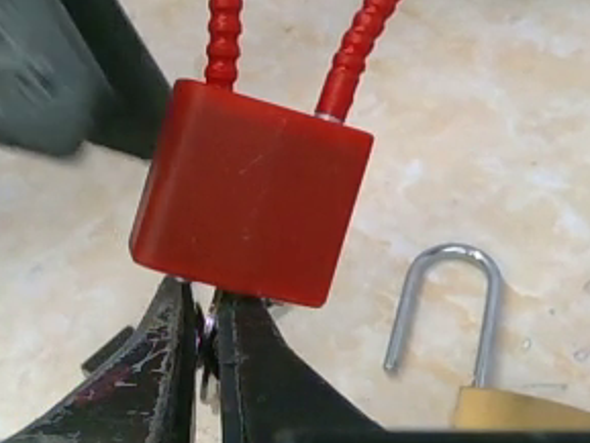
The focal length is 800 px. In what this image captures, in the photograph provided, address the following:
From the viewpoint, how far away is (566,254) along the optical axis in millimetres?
409

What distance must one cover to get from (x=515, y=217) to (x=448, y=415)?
0.393ft

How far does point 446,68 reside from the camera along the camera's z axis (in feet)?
1.659

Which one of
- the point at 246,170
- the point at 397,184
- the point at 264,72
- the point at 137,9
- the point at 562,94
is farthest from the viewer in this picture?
the point at 137,9

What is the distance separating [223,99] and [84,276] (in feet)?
1.058

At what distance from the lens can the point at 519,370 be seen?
0.372 metres

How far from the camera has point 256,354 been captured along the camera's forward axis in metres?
0.104

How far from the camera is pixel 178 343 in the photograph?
108 mm

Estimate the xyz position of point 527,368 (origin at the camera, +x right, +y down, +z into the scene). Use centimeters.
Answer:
(10.5, 6.6, 37.2)

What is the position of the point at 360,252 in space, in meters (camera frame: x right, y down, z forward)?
(0.033, 0.016, 0.421)

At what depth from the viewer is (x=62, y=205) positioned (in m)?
0.460

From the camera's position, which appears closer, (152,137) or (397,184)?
(152,137)

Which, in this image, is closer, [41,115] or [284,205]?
[41,115]

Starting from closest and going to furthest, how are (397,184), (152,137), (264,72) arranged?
(152,137), (397,184), (264,72)

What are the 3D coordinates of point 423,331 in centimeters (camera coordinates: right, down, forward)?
(6.1, 5.2, 38.9)

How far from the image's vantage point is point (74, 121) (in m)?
0.099

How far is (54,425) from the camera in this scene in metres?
0.082

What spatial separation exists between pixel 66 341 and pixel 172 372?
1.056ft

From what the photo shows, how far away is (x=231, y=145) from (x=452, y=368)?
27.5 centimetres

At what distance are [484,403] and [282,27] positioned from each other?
0.304 m

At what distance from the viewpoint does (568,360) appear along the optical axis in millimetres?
373

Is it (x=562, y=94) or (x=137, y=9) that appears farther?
(x=137, y=9)

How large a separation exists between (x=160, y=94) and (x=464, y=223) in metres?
0.287
